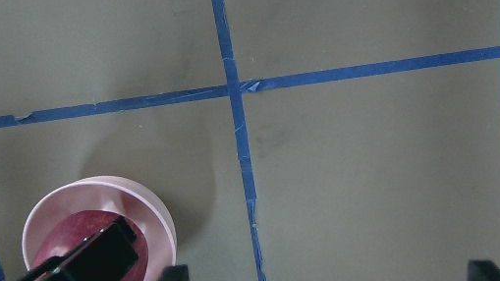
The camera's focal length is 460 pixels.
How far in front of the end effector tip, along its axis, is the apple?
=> 17.9 centimetres
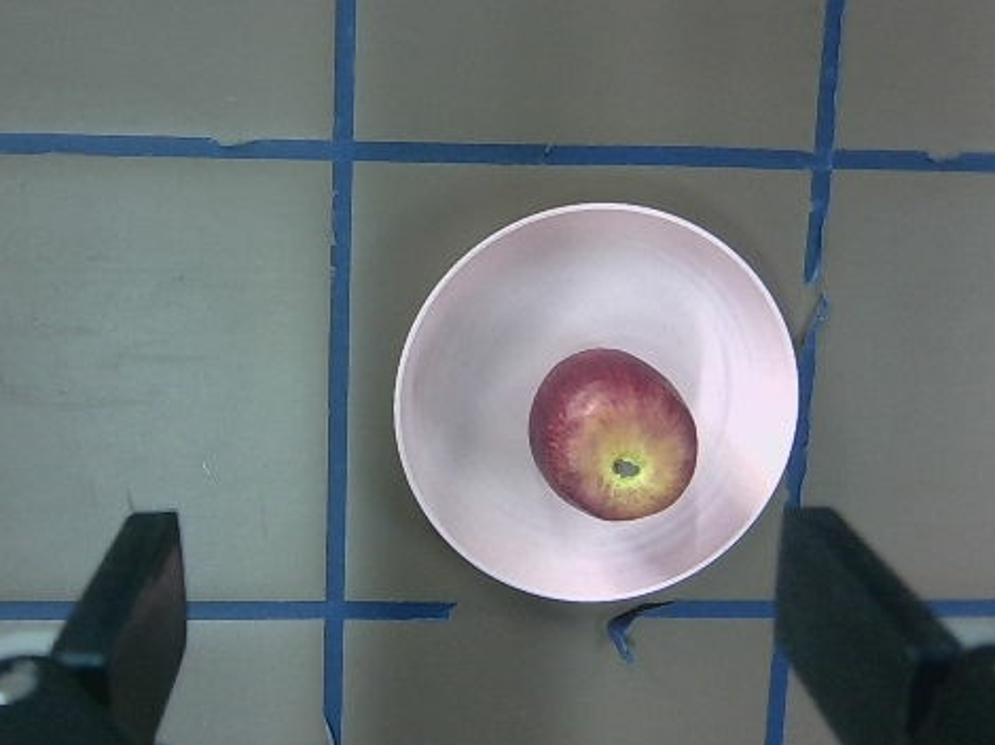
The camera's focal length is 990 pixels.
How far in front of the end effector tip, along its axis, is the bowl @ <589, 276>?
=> 33.3 centimetres
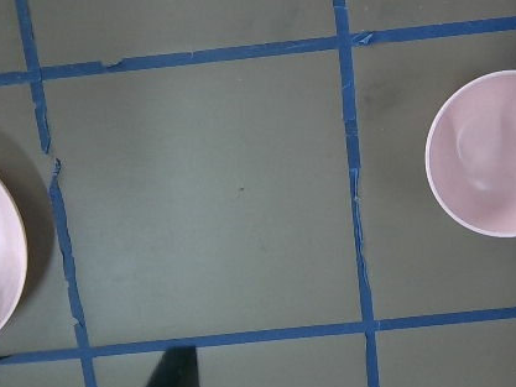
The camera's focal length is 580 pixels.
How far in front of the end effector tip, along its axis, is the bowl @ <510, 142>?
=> 29.4 centimetres
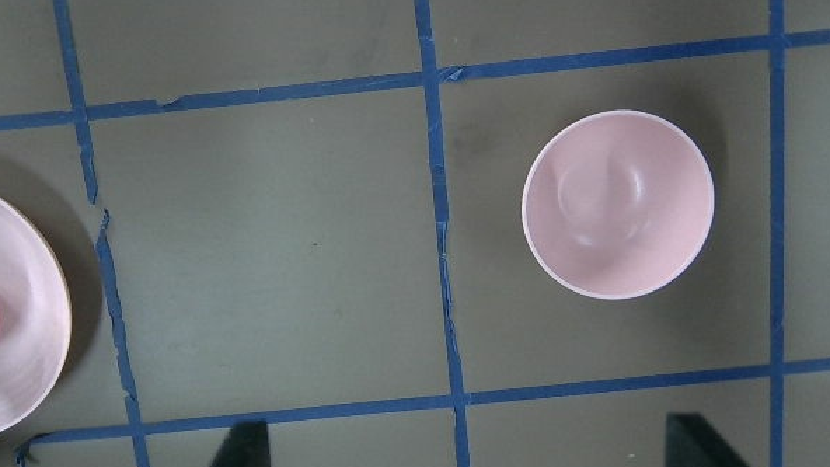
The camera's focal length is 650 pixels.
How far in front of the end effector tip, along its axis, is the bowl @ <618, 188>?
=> 29.4 centimetres
